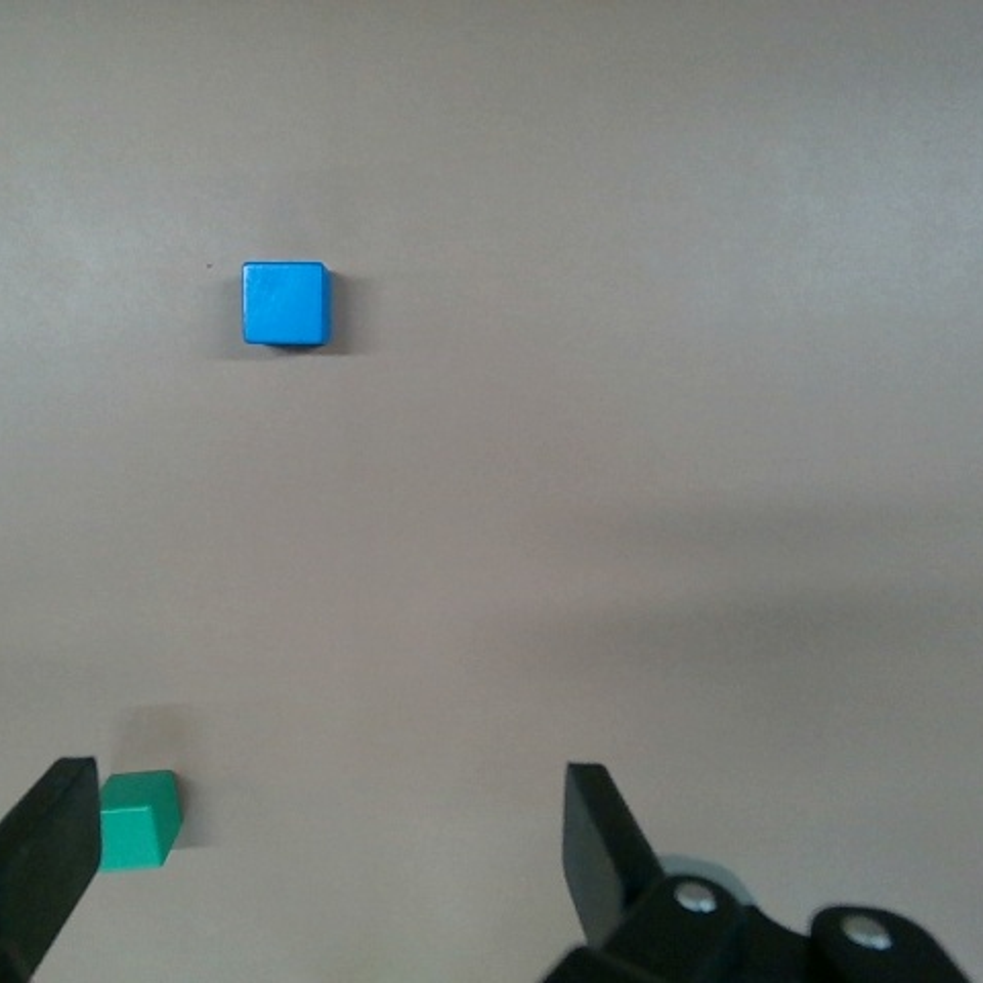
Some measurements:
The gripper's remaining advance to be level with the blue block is 0.337 m.
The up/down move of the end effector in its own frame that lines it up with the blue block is 0.137 m up.
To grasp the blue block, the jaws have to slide left.
